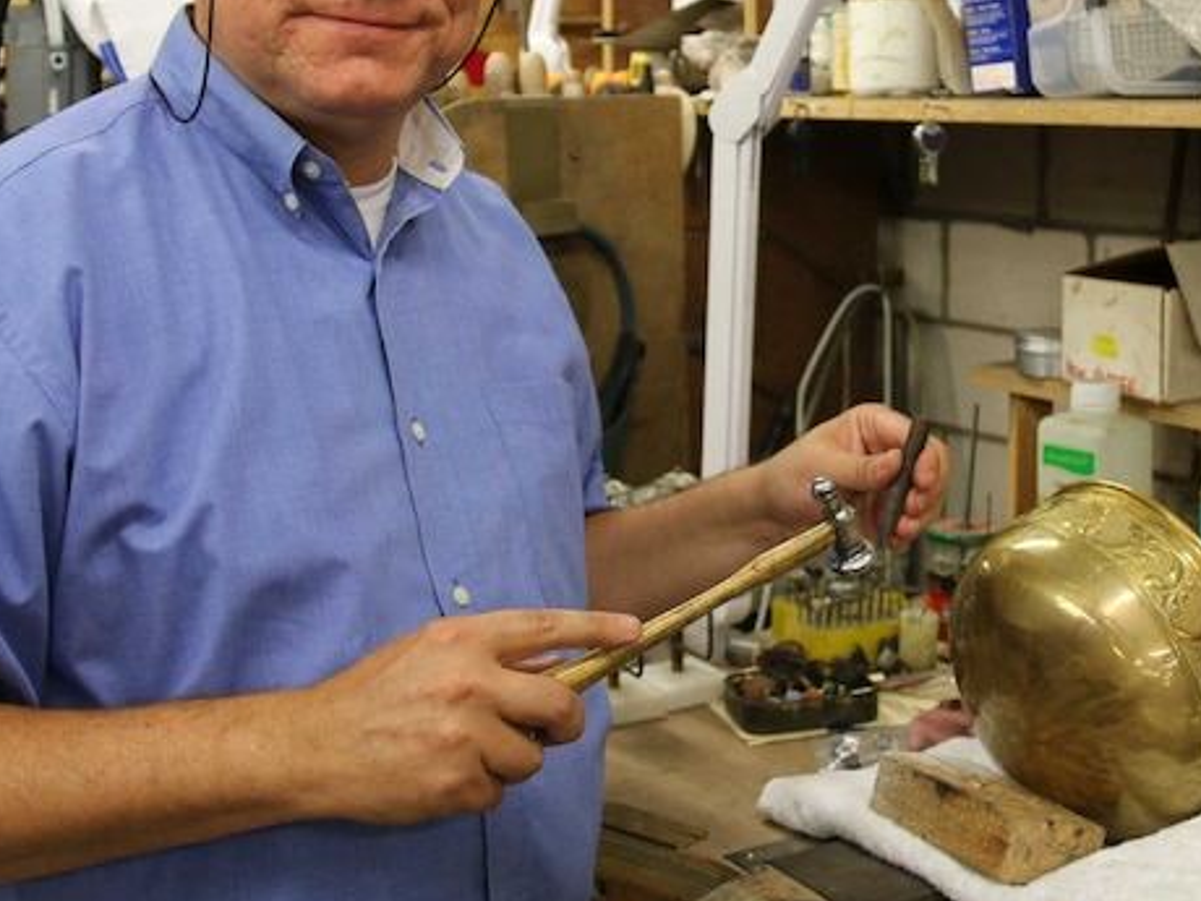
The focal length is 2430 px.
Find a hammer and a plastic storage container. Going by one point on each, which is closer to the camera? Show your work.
Hammer: at (737, 583), depth ≈ 109.0 cm
Plastic storage container: at (1092, 11), depth ≈ 148.4 cm
Depths: 109.0 < 148.4
Answer: hammer
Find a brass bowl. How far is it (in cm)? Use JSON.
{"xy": [1116, 662], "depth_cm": 117.5}
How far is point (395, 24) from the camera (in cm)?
112.7
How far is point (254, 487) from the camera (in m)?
1.076
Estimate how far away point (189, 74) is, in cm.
114.6
